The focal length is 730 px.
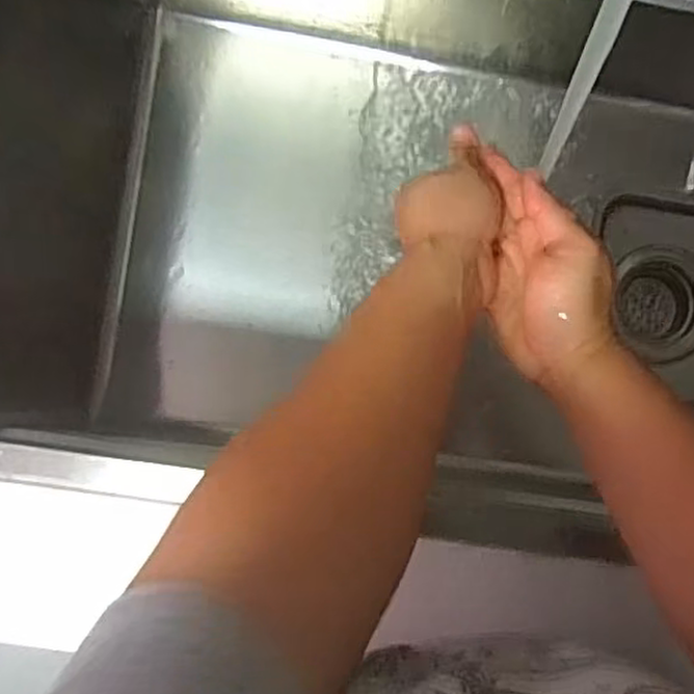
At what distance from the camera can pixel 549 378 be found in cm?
37.0

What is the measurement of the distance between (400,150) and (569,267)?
348mm

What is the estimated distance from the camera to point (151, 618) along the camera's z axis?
243 millimetres

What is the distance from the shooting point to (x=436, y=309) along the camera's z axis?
0.365 meters

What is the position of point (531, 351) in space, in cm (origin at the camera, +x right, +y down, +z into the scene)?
(10.2, 0.4, 37.9)

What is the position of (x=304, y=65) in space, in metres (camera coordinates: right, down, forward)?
(-0.026, -0.245, 0.688)

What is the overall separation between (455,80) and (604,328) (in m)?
0.372

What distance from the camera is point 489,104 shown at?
2.138 ft

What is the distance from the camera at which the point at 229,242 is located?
0.757 m

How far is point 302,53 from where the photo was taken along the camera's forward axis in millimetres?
684

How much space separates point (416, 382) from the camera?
1.125 feet

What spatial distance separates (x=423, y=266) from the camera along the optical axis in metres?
0.373

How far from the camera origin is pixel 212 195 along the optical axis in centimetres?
74.2

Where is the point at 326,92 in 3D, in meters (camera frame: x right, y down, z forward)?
(-0.008, -0.225, 0.695)
